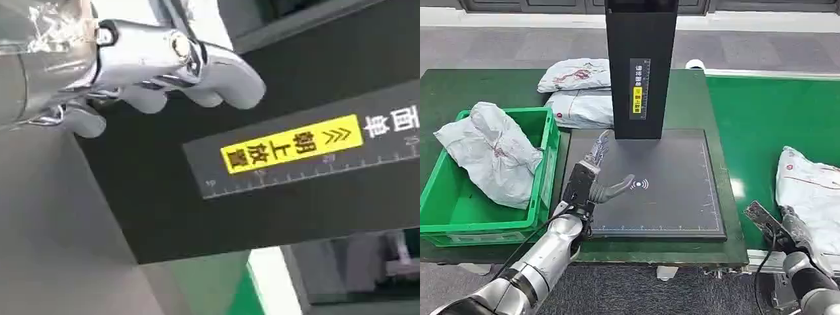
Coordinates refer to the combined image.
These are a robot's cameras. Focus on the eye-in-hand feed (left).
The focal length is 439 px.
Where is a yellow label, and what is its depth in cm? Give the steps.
Pixel: (289, 143)
Edges: (224, 162), (360, 129)
Size in the image = √((360 − 224)² + (162 − 129)²) = 140 px
Physical size ≈ 8.8 cm
Depth = focal length × physical size ÷ size in the image = 439 × 8.8 ÷ 140 = 27.6 cm
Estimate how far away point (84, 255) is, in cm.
33.5
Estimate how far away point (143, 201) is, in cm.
35.0
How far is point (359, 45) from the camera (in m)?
0.24
